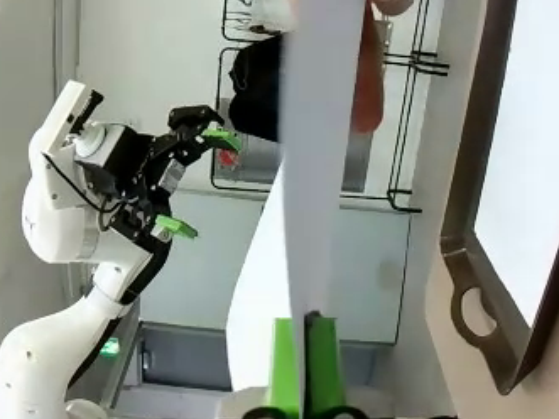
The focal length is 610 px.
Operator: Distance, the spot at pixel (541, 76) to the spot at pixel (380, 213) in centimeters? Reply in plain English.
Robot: That's roughly 385cm.
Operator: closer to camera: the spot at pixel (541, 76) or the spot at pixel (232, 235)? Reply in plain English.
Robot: The spot at pixel (541, 76) is nearer the lens.
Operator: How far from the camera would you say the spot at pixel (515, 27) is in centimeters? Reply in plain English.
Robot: Estimated at 58cm.
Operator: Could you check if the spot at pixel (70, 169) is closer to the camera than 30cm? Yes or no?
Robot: no
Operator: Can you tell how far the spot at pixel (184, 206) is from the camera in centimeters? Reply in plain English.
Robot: Roughly 458cm from the viewpoint.
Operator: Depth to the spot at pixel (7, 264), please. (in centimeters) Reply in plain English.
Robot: 355cm, roughly.
